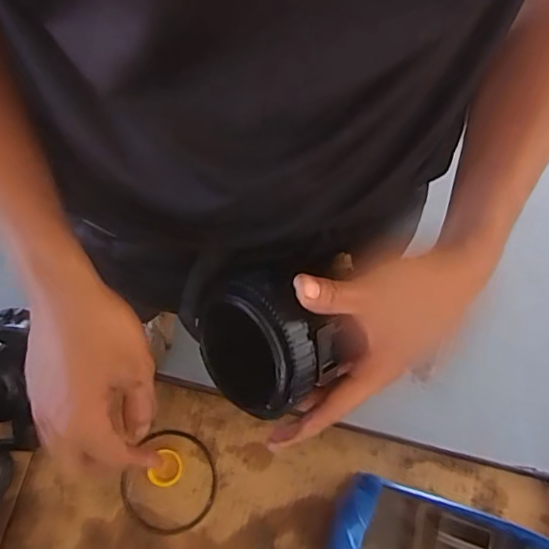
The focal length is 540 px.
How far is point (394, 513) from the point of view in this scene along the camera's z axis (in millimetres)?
525

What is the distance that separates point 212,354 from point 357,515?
16.8 centimetres

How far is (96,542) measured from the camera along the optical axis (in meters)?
0.491

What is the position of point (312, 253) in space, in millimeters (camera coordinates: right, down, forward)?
(29, -17, 420)

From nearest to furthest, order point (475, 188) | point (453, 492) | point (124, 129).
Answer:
point (124, 129), point (475, 188), point (453, 492)

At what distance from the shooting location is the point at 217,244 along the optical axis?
388mm

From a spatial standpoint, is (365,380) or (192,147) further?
(365,380)

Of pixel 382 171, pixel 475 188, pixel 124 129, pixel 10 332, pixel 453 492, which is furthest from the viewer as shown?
pixel 453 492

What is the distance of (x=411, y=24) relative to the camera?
23.8 cm

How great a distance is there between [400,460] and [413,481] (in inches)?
0.86

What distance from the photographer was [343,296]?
36.2 centimetres

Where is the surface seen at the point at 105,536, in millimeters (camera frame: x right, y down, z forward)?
(-151, 233, 493)

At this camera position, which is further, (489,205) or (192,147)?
(489,205)

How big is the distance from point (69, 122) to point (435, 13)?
0.668ft

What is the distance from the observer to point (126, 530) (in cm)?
49.3

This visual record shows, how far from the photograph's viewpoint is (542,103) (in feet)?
1.150

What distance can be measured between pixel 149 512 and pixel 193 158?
1.150 ft

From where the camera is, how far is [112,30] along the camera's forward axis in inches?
9.15

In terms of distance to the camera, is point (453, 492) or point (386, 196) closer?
point (386, 196)

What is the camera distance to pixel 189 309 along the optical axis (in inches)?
18.47

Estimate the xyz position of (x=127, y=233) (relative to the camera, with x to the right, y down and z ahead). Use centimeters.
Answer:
(-11.1, -3.1, 40.3)

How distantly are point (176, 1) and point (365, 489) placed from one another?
0.380m

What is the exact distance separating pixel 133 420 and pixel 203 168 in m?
0.193
